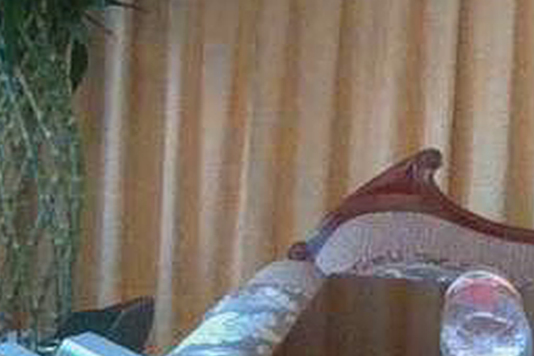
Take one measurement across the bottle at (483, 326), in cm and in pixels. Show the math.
True span ≈ 6.4 cm
Edges: (440, 326), (530, 326)
Apparent span = 530 − 440 = 90 px
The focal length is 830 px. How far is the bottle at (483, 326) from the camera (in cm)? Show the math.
Distance from the camera = focal length × true span ÷ apparent span = 830 × 6.4 ÷ 90 = 59.0 cm
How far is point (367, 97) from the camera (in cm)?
262.4
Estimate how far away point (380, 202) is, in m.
2.088
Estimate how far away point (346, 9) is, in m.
2.633
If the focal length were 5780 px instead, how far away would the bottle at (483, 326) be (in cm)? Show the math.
Distance from the camera = focal length × true span ÷ apparent span = 5780 × 6.4 ÷ 90 = 411.0 cm
